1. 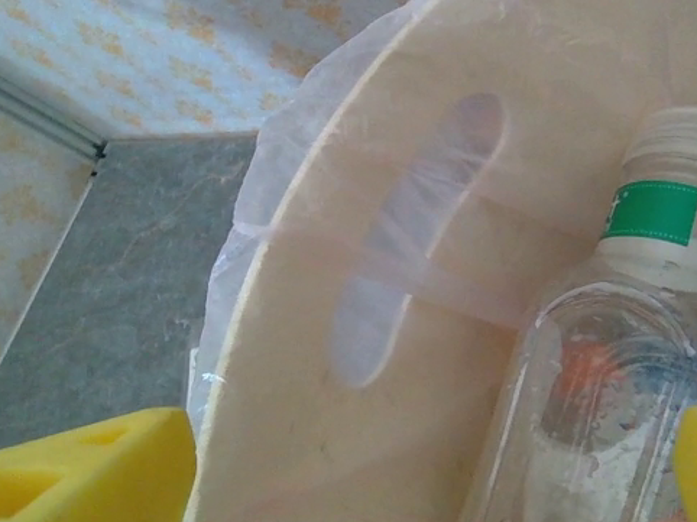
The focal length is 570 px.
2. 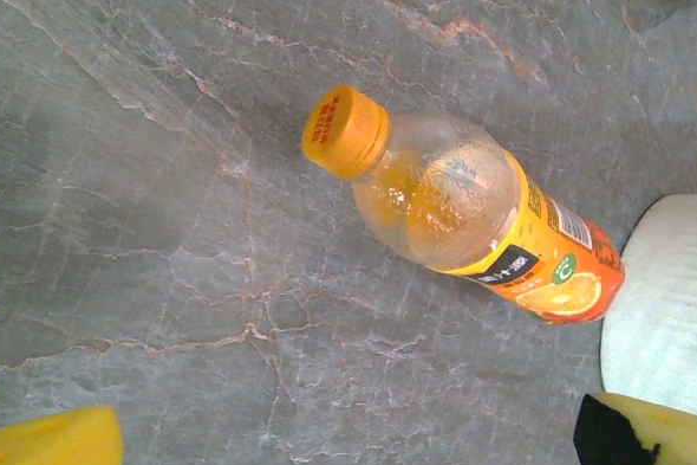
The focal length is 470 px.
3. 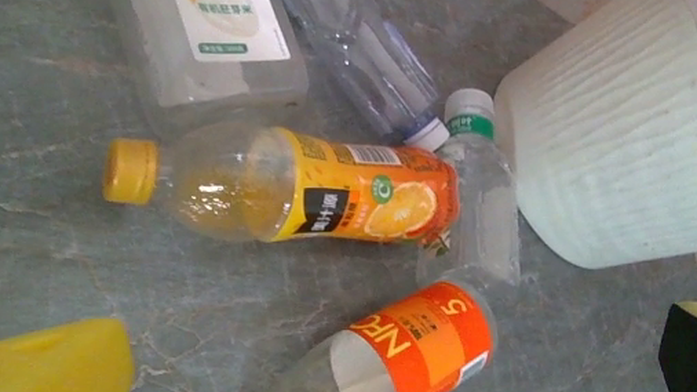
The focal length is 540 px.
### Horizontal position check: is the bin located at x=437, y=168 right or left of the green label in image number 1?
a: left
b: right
a

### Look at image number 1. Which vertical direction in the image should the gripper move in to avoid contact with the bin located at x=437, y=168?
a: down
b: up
a

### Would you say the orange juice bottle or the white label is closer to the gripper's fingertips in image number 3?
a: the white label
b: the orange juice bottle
b

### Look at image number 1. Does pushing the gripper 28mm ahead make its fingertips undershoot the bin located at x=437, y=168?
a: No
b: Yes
b

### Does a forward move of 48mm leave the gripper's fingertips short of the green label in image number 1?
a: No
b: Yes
b

